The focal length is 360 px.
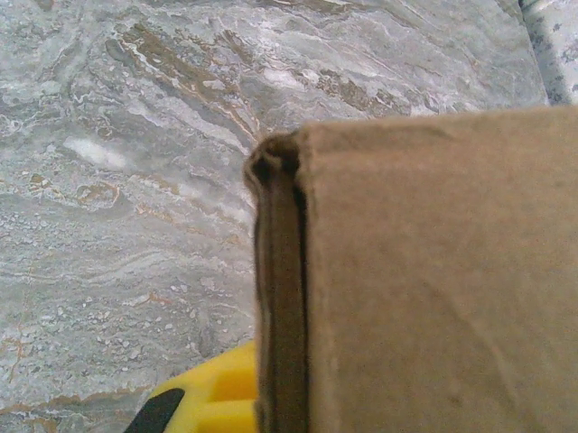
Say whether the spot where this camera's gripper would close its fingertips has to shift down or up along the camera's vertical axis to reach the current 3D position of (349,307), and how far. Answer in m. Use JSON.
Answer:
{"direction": "up", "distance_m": 0.022}

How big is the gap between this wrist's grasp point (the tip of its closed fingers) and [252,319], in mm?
155

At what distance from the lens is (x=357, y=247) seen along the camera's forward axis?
0.175ft

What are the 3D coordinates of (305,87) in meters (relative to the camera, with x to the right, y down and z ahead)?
(0.011, -0.111, 0.305)

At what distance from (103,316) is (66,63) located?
15.0 centimetres

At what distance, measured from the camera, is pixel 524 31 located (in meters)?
0.583

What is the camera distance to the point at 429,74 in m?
0.410

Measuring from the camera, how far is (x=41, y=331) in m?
0.179

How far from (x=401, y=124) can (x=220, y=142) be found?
0.209 m

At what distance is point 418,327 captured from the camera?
1.96 inches

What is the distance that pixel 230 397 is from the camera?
0.236 feet

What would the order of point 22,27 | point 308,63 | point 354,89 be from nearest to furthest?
point 22,27 → point 308,63 → point 354,89

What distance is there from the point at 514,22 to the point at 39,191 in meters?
0.695

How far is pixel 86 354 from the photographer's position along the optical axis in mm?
188

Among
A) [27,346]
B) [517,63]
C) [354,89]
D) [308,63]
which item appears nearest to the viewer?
[27,346]

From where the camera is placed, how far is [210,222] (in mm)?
238

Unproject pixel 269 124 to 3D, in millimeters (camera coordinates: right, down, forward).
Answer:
(-19, -73, 278)

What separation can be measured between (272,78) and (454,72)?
27.6cm

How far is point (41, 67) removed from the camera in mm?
202

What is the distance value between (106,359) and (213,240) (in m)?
0.091

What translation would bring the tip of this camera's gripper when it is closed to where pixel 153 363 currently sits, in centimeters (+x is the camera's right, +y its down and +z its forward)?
(-8.3, 5.0, 11.1)

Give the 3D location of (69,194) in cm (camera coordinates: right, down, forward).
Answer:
(-12.6, -1.3, 19.8)

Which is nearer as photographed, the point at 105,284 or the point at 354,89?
the point at 105,284

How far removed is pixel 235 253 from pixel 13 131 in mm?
143

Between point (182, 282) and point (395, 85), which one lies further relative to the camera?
point (395, 85)

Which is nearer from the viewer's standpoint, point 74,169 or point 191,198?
point 74,169

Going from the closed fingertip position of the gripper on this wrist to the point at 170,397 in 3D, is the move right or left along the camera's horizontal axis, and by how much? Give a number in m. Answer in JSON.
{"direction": "left", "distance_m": 0.023}
